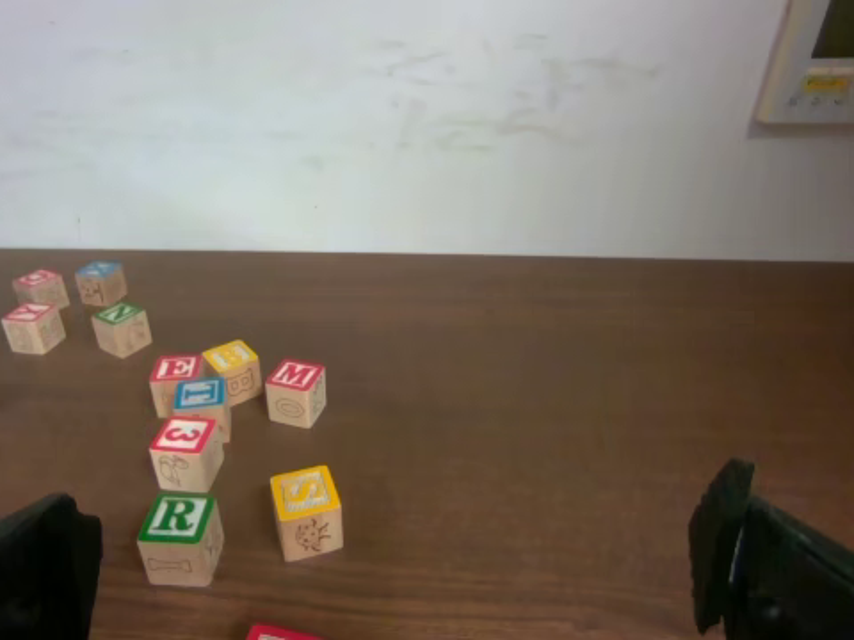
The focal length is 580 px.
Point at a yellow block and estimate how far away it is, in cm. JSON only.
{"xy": [305, 491], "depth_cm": 28.9}
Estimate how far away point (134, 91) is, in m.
0.562
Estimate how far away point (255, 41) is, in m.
0.532
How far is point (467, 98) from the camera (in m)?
0.544
